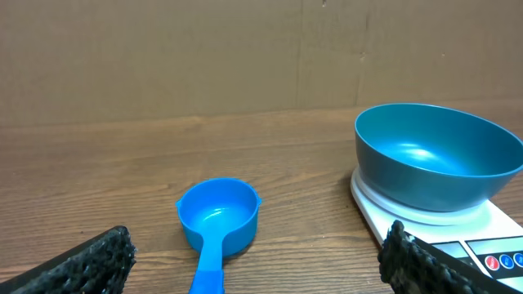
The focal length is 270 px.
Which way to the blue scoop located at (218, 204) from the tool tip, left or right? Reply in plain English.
With respect to the fingers, the blue scoop located at (218, 204) is located on the left.
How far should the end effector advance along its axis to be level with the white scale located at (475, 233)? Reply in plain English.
The approach depth from the fingertips to the white scale is about 0.140m.
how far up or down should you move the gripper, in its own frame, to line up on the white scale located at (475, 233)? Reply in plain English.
In the gripper's own frame, the vertical correction needed to align with the white scale located at (475, 233) is 0.132m down.
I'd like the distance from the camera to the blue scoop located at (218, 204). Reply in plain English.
From where the picture was taken, the blue scoop located at (218, 204) is about 0.331m away.
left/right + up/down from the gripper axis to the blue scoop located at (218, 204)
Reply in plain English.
Aligning the claw with the blue scoop located at (218, 204) in the gripper frame takes 0.054m left and 0.137m down.
